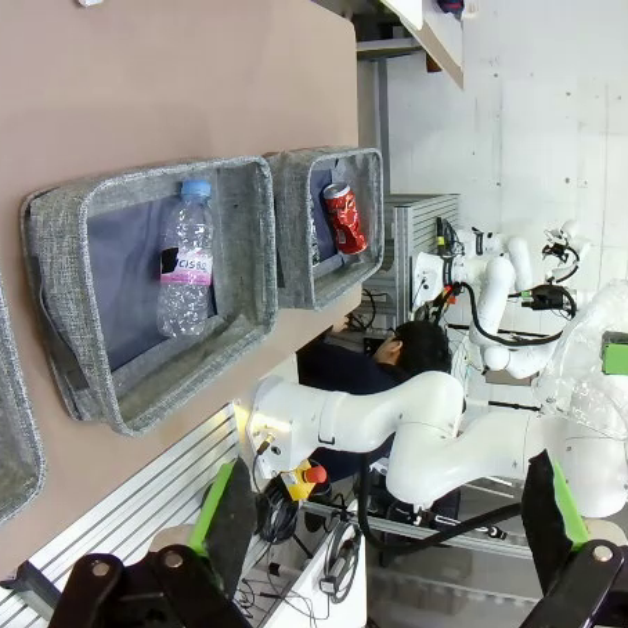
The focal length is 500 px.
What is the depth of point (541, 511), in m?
0.122
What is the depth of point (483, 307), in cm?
189.9
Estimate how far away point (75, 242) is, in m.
0.321
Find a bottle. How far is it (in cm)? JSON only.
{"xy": [187, 259], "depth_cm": 49.5}
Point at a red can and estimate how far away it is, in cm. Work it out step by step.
Location: (338, 194)
Opposite edges: (335, 184), (354, 254)
Apparent size = √((354 - 335)² + (254 - 184)²) = 73 px
Real size ≈ 13.2 cm
Distance = focal length × real size / apparent size = 500 × 13.2 / 73 = 90.4 cm
